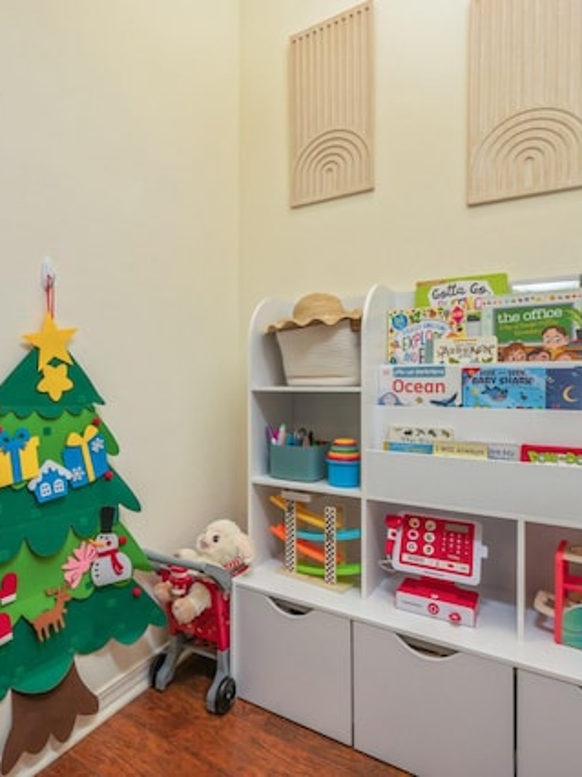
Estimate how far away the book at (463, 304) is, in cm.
140.1
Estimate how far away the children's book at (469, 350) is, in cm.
136.4
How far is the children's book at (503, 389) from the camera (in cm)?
126.0
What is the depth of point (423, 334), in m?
1.439
